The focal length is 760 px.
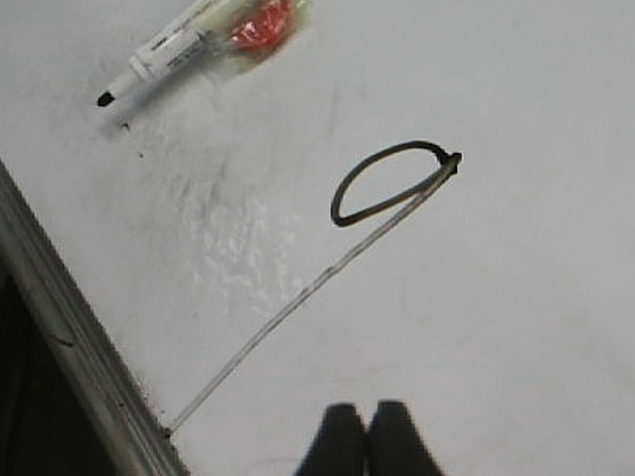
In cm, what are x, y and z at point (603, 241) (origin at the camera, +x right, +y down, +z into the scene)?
(9.6, 0.1, 25.2)

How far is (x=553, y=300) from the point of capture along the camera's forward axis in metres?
0.252

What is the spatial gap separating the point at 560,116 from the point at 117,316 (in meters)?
0.188

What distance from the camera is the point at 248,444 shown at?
275mm

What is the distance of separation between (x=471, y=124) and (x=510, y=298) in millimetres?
70

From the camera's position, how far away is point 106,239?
1.073 feet

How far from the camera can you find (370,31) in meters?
0.318

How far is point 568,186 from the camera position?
0.263m

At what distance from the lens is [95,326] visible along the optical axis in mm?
312

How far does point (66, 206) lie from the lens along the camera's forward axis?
341 mm

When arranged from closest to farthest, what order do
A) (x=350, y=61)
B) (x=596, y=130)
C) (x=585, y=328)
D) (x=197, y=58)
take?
1. (x=585, y=328)
2. (x=596, y=130)
3. (x=350, y=61)
4. (x=197, y=58)

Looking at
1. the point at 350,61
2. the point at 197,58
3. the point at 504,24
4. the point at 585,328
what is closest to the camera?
the point at 585,328

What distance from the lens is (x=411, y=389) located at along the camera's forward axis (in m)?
0.260

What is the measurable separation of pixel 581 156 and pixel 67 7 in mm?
258

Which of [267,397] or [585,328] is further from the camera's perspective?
[267,397]

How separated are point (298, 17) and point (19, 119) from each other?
140 millimetres

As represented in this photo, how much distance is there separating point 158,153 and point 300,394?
12.6 centimetres

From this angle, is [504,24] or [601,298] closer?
[601,298]

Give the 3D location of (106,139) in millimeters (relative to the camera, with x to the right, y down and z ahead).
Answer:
(-93, -43, 347)

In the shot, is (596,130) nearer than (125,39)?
Yes

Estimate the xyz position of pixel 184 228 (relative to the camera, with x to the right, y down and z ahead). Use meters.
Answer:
(-0.054, -0.004, 0.316)

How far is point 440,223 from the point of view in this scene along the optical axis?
277 millimetres

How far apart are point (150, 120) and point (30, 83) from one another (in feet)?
0.240
